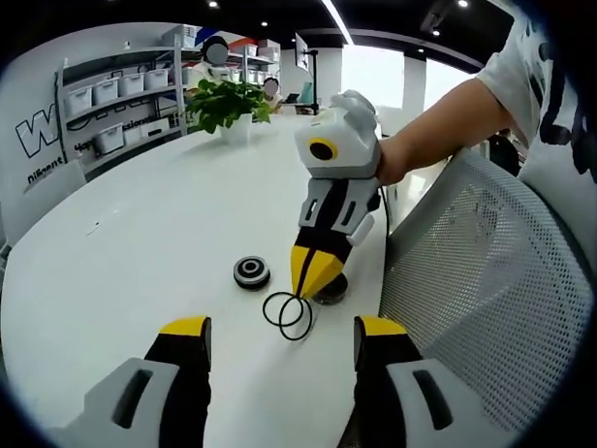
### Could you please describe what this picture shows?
A person's arm holds a grey and black gripper with yellow tips over a white table, where there are thin black rings and small round dark objects, with a plant and shelves in the background.

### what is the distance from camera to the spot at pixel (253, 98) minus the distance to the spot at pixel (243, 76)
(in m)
-1.972 m.

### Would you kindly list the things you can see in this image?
I can see a white table, a hand-held gripper, thin black rings, small round dark objects, a green potted plant, a grey mesh chair and shelves with bins.

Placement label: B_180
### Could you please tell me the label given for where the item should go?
The item should go to the place labelled B_180.

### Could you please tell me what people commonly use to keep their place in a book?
A bookmark

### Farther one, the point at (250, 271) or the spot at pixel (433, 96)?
The spot at pixel (433, 96).

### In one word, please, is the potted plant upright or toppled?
Upright

